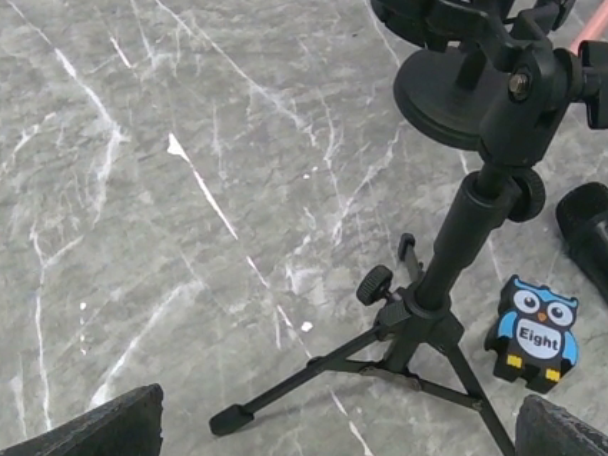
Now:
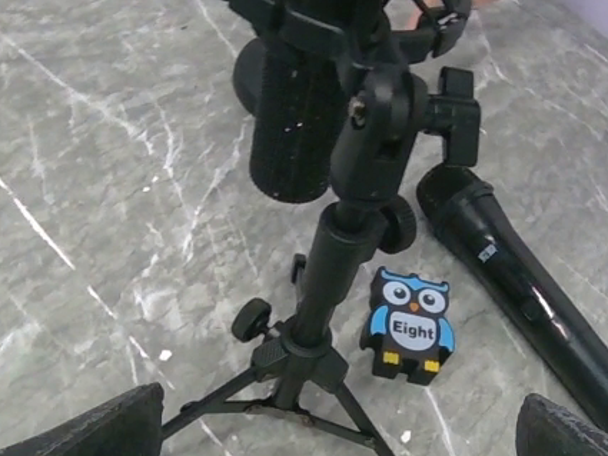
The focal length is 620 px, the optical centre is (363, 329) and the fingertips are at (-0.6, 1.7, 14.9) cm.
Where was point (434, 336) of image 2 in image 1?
[558, 347]
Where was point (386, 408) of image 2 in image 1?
[503, 408]
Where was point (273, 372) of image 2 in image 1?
[394, 332]
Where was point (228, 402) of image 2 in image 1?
[349, 361]
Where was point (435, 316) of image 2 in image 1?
[561, 329]
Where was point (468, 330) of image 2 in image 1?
[591, 348]
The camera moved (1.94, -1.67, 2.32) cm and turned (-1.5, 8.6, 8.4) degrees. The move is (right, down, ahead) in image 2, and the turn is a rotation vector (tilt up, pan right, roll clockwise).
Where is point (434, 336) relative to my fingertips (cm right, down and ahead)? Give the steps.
Same point in image 1: (558, 347)
Lens distortion: small
With the camera's turn undone = (558, 347) rotated by (1.5, -8.6, -8.4) degrees = (459, 309)
Parallax in y = 309 - 336 = -27 px
Pixels from centre = 309 - 329 = -20 px
Depth = (focal length * move down - pixels from centre * move ahead) / parallax = (620 * (-1.67) - (-20) * 2.32) / (-27) = (-1035.4 - (-46.4)) / (-27) = -989 / (-27) = 36.6 cm
Right of the camera = (x - centre x) * depth / focal length = (434 - 363) * 36.6 / 620 = 4.2 cm
Down from the camera = (y - centre y) * depth / focal length = (336 - 329) * 36.6 / 620 = 0.4 cm
From the fingertips = (right, down, depth) - fingertips = (4.2, 0.4, 36.6) - (-0.6, 1.7, 14.9) = (4.8, -1.3, 21.7) cm
Between the fingers? no
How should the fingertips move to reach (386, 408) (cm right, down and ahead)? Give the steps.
Same point in image 1: (503, 408)
Lens distortion: small
With the camera's turn undone = (503, 408) rotated by (1.5, -8.6, -8.4) degrees = (416, 376)
Parallax in y = 376 - 408 = -32 px
Pixels from centre = 376 - 329 = 47 px
Depth = (focal length * move down - pixels from centre * move ahead) / parallax = (620 * (-1.67) - 47 * 2.32) / (-32) = (-1035.4 - 109.04) / (-32) = -1144.44 / (-32) = 35.8 cm
Right of the camera = (x - centre x) * depth / focal length = (386 - 363) * 35.8 / 620 = 1.3 cm
Down from the camera = (y - centre y) * depth / focal length = (408 - 329) * 35.8 / 620 = 4.6 cm
From the fingertips = (right, down, depth) - fingertips = (1.3, 4.6, 35.8) - (-0.6, 1.7, 14.9) = (1.9, 2.9, 20.9) cm
Between the fingers? no
